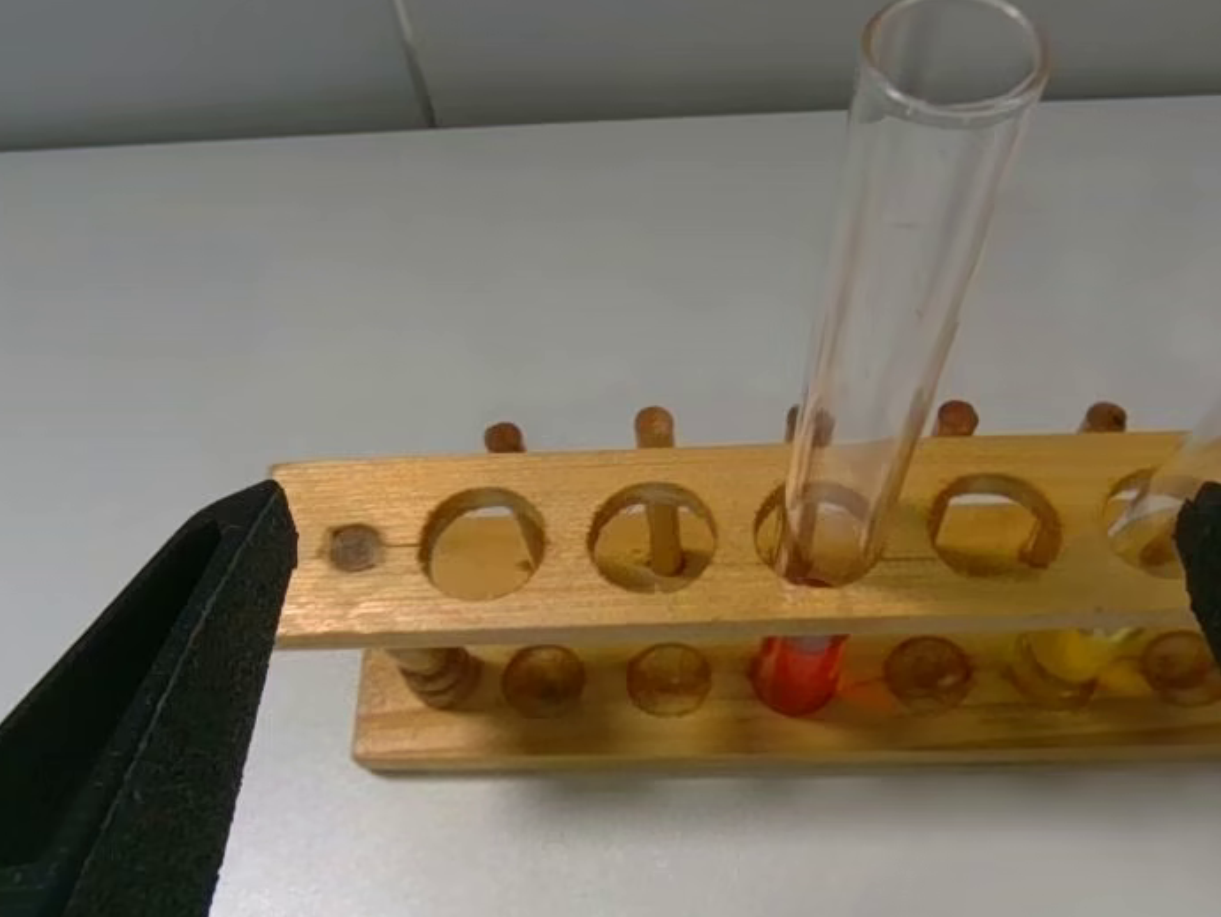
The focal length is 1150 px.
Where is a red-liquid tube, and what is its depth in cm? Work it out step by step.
Location: (800, 662)
Edges: (752, 675), (839, 675)
Size in the image = 839 - 752 = 87 px
Actual size ~ 1.9 cm
Depth = focal length * actual size / size in the image = 1150 * 1.9 / 87 = 25.1 cm
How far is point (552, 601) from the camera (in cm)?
19.8
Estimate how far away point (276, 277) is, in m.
0.358
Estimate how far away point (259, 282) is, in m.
0.358
